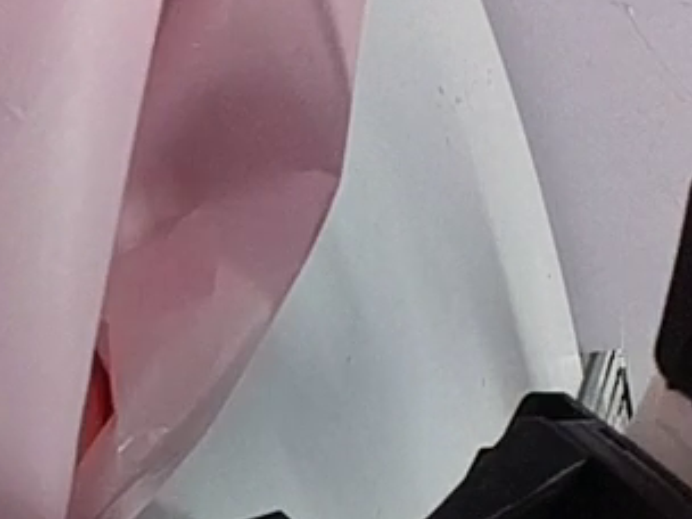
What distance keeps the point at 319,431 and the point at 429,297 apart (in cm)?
13.1

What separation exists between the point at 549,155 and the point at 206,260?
54.1 centimetres

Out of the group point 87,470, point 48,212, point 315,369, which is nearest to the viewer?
point 48,212

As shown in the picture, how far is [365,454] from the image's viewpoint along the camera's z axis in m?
0.342

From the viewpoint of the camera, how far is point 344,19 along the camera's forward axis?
189 mm

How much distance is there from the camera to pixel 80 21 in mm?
66

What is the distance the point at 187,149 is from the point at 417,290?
9.97 inches

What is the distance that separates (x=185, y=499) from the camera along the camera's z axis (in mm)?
240

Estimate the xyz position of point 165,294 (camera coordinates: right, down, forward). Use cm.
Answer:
(-3.8, 0.7, 16.0)

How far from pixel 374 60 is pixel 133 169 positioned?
0.264 m

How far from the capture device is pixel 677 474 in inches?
6.76

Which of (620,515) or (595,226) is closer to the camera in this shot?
(620,515)

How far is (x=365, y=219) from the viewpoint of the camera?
14.60 inches

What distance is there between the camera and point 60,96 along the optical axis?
6.8 centimetres

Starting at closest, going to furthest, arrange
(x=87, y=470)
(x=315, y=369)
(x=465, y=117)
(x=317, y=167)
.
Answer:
(x=87, y=470) → (x=317, y=167) → (x=315, y=369) → (x=465, y=117)

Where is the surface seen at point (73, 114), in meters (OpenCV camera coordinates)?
(-0.025, -0.014, 0.070)

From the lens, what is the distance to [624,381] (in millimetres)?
716

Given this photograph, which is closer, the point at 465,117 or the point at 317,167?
the point at 317,167

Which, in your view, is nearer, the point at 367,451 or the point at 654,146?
the point at 367,451

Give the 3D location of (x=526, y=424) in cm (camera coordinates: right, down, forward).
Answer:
(4.4, 3.8, 17.8)

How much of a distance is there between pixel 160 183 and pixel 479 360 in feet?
1.094

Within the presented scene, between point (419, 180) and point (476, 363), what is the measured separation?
11.8 cm

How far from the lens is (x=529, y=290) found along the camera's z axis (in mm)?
574
